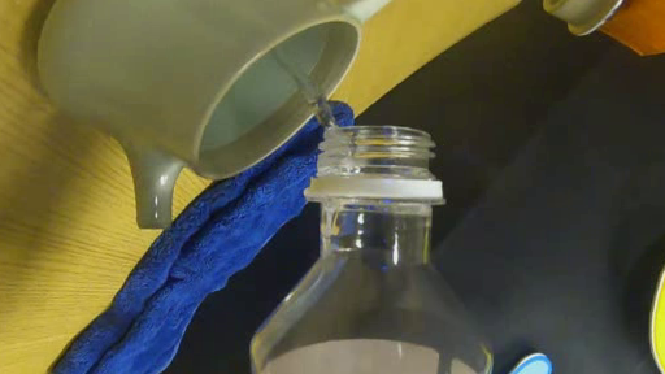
I'm checking: the white teapot seen at 178,48 further than 16 cm from the camera?
(a) No
(b) Yes
Answer: a
I'm checking: the blue cloth seen at 178,268 further than 10 cm from the camera?
(a) No
(b) Yes
Answer: b
I'm checking: the spot at 455,279 further than 72 cm from the camera?
(a) Yes
(b) No
Answer: b
I'm checking: the spot at 652,177 further than 30 cm from the camera?
(a) Yes
(b) No
Answer: a
I'm checking: the spot at 400,107 further than 30 cm from the camera?
(a) Yes
(b) No
Answer: a
I'm checking: the spot at 100,24 further than 5 cm from the camera?
(a) No
(b) Yes
Answer: b
is the spot at 57,214 more distant from the lens than the spot at 247,242
(a) No
(b) Yes
Answer: a
What depth would a depth sensor at the camera report for the spot at 188,204?
(a) 50 cm
(b) 29 cm
(c) 87 cm
(d) 150 cm
Answer: b
